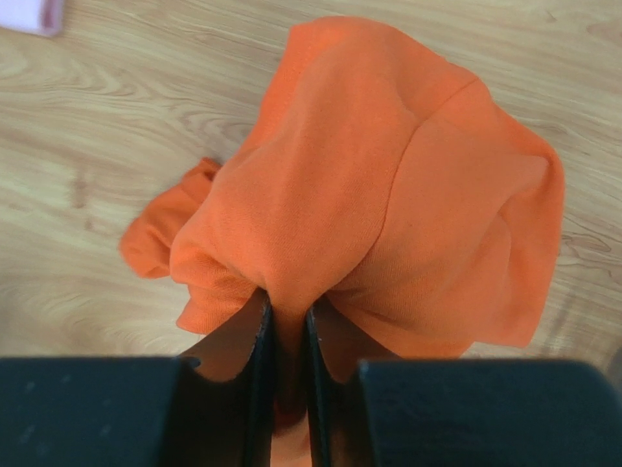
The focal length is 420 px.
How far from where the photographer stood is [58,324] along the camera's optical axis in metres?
0.37

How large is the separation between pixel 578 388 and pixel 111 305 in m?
0.39

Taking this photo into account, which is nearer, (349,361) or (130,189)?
(349,361)

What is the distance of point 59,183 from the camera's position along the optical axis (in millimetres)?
362

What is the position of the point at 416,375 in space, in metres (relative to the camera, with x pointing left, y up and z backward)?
(-0.008, -0.011, -0.034)

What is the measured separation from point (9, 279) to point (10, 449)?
0.43 m

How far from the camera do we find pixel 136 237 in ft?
1.13

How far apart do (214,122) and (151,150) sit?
0.06 m

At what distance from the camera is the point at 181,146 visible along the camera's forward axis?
353 mm

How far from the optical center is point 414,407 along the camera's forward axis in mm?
32

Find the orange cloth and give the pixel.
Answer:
(372, 184)

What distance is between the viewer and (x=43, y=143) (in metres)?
0.36

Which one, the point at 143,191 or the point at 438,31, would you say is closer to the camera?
the point at 438,31

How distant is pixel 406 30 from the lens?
33.7 cm

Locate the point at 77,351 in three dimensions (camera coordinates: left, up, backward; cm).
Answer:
(21.2, -10.7, -36.9)

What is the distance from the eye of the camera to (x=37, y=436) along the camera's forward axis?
29 mm

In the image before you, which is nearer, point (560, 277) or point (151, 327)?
point (560, 277)

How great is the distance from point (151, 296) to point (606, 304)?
37.4 centimetres
